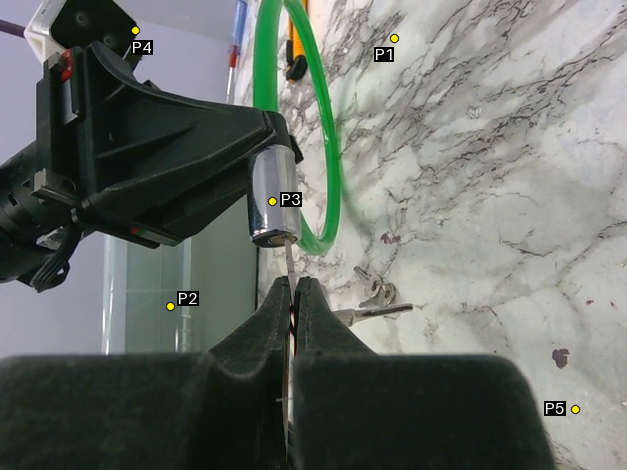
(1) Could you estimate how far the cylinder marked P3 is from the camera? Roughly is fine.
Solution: 16 centimeters
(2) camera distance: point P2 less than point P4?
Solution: no
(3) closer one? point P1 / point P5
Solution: point P5
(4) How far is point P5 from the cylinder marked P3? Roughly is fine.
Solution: 16 centimeters
